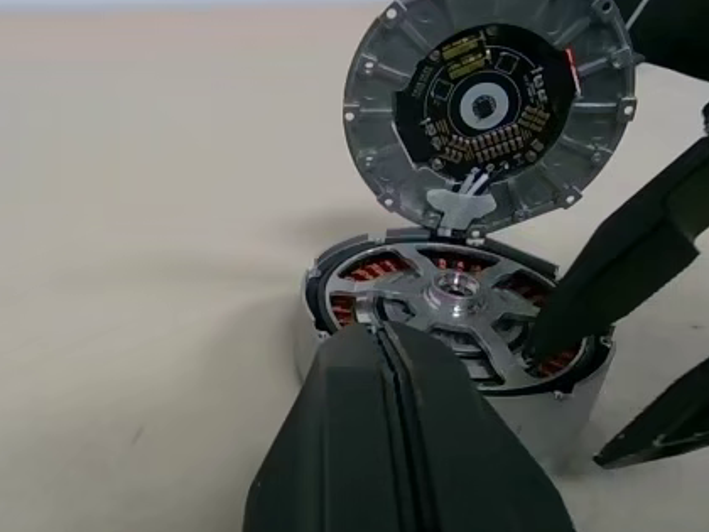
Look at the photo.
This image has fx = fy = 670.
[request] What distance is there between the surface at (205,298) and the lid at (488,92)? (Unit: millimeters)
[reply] Around 114 mm, point to point.
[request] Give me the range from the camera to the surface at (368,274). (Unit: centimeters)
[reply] The depth is 20.5 cm.
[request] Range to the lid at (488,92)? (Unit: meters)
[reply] Close to 0.200 m.
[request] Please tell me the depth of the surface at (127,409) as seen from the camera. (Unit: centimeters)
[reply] Depth: 17.7 cm.
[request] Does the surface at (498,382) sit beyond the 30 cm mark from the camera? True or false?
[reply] false
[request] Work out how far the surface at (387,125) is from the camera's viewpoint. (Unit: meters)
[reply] Roughly 0.205 m from the viewpoint.
